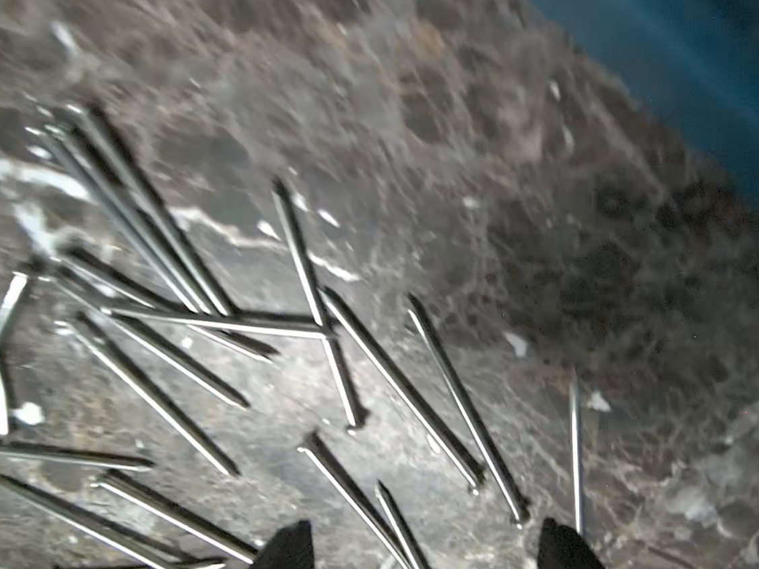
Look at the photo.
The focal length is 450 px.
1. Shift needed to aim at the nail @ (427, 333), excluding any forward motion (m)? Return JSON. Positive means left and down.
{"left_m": -0.001, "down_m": -0.017}
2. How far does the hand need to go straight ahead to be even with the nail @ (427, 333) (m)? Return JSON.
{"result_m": 0.050}
